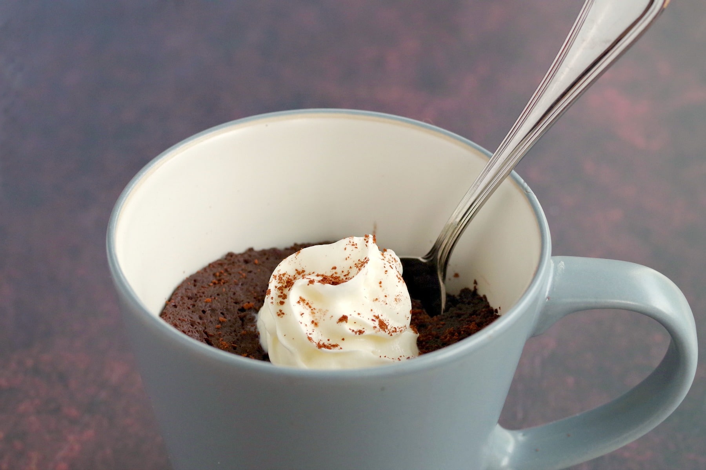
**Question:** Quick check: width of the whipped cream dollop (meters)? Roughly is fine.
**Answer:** about 0.03 meters

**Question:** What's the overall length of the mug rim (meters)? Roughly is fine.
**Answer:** about 0.08 meters

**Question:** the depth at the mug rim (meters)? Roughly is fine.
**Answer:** about 0.19 meters

